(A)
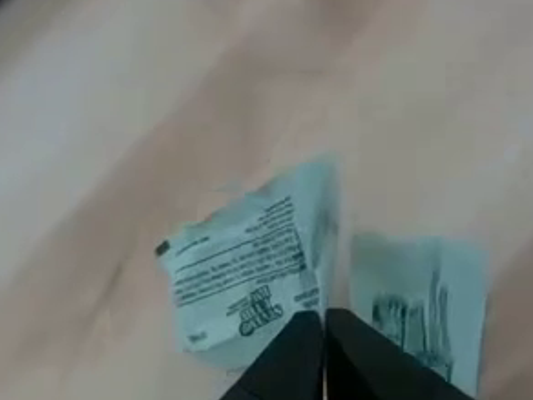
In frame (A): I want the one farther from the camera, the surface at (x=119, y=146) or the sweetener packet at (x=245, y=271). The surface at (x=119, y=146).
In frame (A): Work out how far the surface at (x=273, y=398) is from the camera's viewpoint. ~7 cm.
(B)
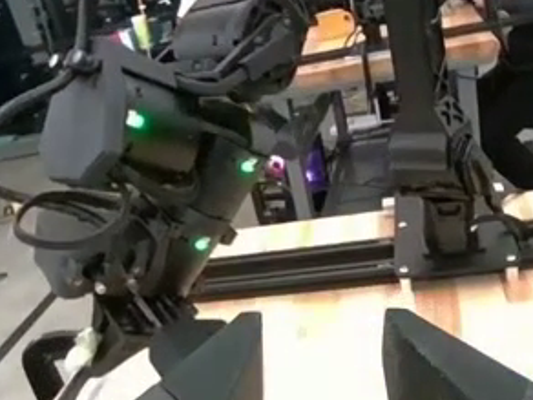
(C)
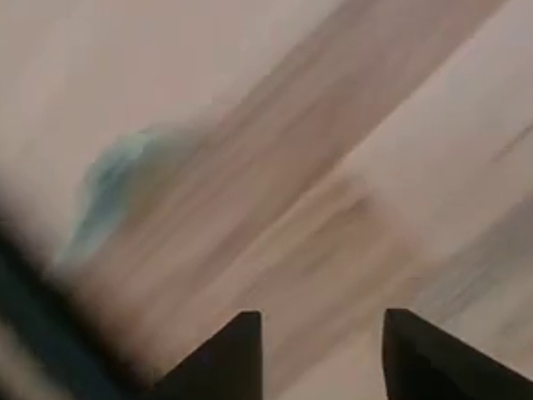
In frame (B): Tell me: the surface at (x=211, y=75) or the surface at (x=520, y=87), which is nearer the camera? The surface at (x=211, y=75).
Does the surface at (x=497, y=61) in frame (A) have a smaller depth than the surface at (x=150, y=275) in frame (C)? Yes.
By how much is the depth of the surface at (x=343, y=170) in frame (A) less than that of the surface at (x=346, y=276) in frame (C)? 3 cm.
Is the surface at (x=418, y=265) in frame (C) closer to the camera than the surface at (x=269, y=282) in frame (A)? No.
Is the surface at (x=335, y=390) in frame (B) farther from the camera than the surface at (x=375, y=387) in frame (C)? Yes.
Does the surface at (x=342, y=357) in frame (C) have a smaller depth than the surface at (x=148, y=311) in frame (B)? Yes.
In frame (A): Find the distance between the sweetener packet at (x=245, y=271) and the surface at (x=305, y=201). ~2 cm.
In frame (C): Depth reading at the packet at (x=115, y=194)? ~20 cm.
